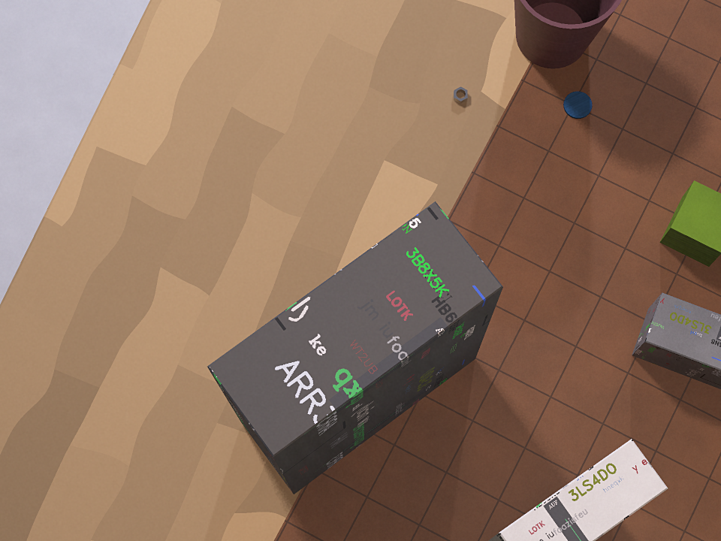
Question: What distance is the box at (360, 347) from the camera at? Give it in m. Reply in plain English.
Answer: The depth is 0.754 m.

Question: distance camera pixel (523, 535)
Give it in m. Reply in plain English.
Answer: Estimated at 0.758 m.

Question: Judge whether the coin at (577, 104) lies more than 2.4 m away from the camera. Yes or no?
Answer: no

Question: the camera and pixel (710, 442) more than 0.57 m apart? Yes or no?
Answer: yes

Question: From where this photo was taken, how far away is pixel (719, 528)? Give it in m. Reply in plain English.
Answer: Its depth is about 0.936 m.

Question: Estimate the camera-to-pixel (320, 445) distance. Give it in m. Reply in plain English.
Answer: The depth is 0.823 m.

